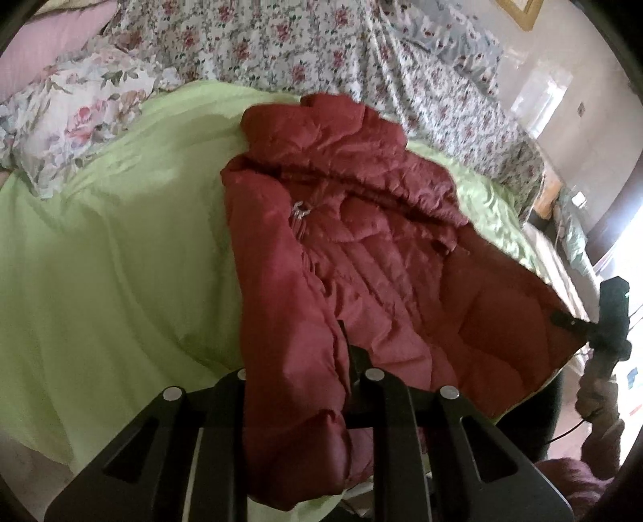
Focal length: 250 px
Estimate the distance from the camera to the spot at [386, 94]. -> 52.3 cm.
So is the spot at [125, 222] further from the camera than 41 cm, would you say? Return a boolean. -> False
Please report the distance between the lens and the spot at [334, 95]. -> 44.4 cm.
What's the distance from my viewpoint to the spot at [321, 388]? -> 7.4 cm.
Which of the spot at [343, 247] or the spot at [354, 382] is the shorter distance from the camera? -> The spot at [354, 382].
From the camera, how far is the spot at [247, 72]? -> 44.4 cm.
